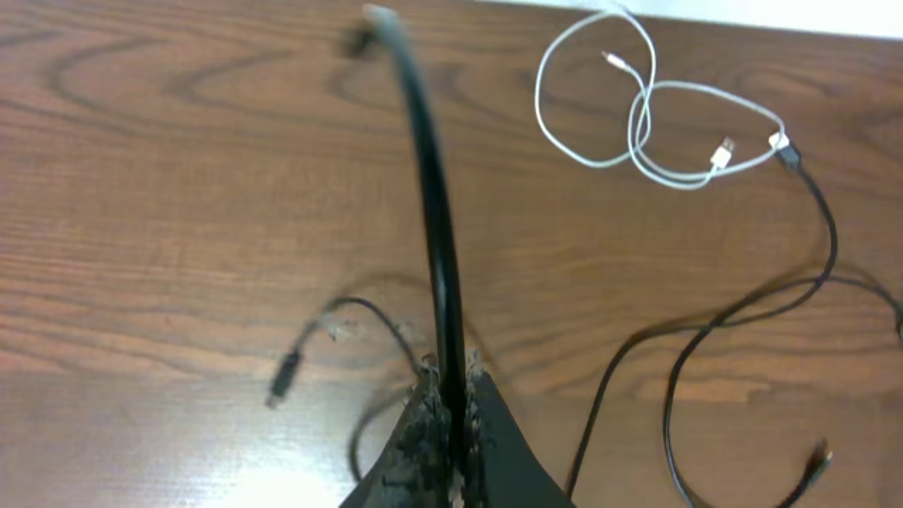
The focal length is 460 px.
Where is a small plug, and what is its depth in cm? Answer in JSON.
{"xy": [289, 364], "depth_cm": 37.9}
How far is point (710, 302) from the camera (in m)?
0.407
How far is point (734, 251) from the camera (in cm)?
41.4
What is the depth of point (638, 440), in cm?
39.1
